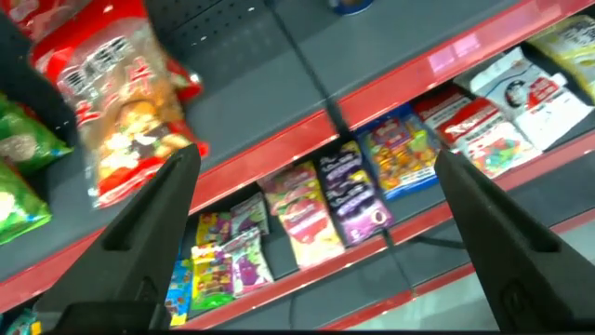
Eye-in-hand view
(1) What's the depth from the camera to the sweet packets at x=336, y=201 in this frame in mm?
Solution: roughly 739 mm
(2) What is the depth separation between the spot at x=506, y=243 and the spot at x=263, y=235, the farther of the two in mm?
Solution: roughly 690 mm
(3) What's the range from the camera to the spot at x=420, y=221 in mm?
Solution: roughly 662 mm
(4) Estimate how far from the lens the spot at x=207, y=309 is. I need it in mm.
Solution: roughly 729 mm
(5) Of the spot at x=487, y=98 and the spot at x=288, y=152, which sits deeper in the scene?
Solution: the spot at x=487, y=98
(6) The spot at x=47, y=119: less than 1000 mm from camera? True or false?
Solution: true
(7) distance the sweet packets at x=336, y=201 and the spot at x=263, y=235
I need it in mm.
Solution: roughly 203 mm
